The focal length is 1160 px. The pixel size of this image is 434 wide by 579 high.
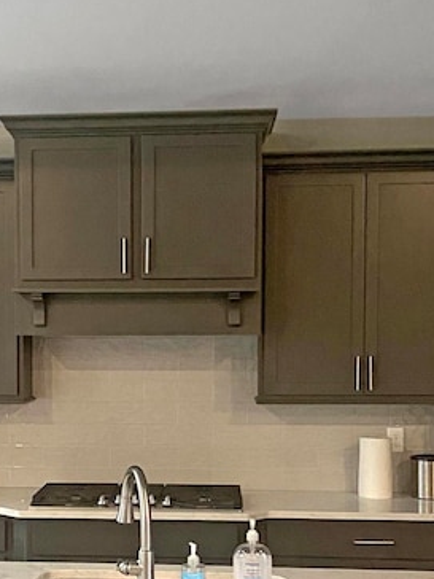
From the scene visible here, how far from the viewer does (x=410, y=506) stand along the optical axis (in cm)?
446

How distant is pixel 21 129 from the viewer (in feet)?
14.7

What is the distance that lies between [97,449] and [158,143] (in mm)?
1300

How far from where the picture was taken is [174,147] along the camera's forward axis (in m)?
4.50

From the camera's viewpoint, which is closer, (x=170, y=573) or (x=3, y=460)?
(x=170, y=573)

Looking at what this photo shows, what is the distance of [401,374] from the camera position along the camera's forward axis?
458 centimetres

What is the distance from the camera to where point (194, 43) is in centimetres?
492

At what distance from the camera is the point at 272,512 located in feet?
14.0

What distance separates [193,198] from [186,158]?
0.15 m

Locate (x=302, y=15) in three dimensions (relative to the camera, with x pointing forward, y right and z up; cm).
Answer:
(491, 34, 110)

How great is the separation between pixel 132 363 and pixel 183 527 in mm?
911

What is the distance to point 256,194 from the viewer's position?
449 centimetres

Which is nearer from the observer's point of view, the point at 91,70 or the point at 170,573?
the point at 170,573

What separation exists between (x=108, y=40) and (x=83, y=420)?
62.0 inches

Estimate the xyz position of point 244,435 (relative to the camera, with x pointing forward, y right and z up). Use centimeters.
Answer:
(487, 11, -61)

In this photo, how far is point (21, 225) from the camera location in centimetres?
448

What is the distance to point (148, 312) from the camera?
15.1 feet

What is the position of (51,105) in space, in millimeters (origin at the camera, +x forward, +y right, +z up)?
(4934, -693, 761)

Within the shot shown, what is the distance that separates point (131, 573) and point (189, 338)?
7.02 ft

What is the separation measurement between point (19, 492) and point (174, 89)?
1.77 metres
